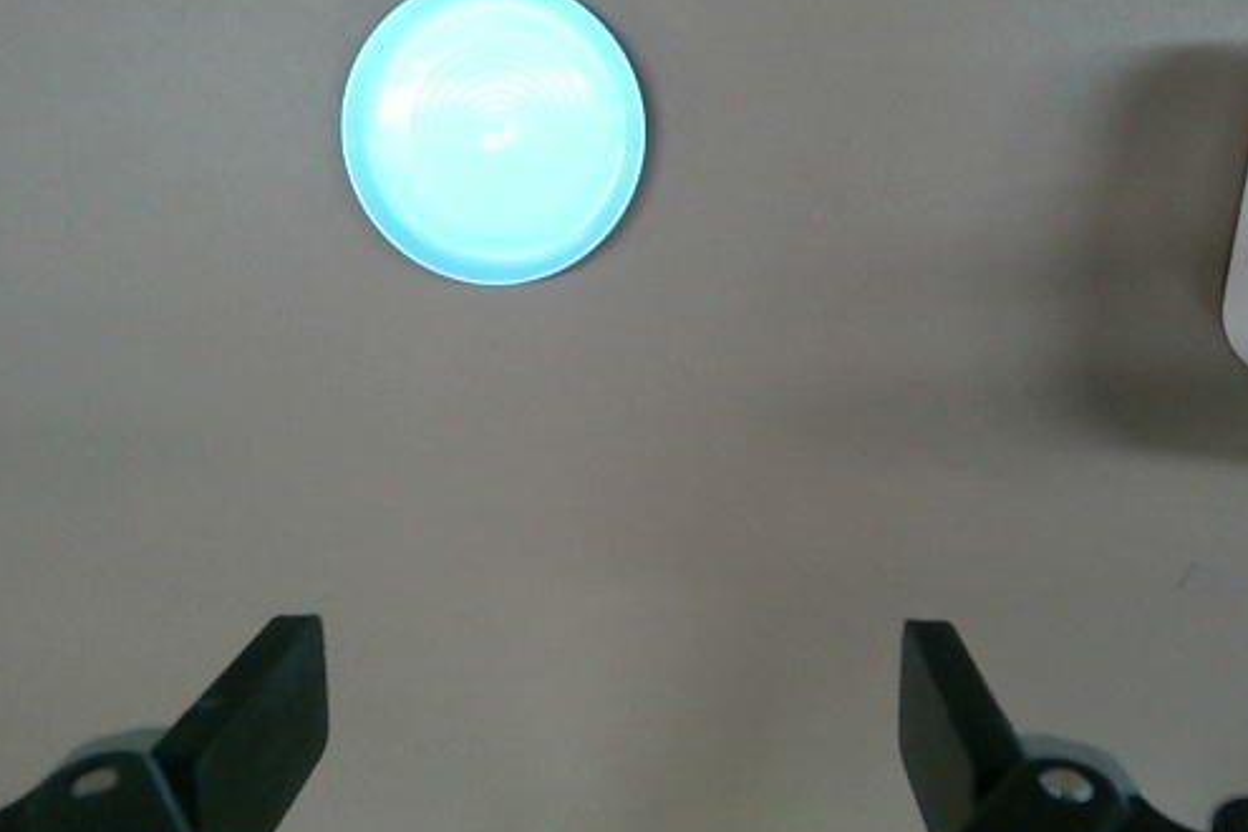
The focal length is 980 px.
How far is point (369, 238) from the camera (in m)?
0.621
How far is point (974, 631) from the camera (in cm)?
65.0
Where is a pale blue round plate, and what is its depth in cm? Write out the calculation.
Location: (495, 99)
Opposite edges: (344, 129), (644, 129)
Span in pixels = 644 - 344 = 300 px
Actual span ≈ 18.4 cm
Distance = focal length * actual span / span in pixels = 980 * 18.4 / 300 = 60.1 cm
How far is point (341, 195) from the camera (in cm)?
61.7
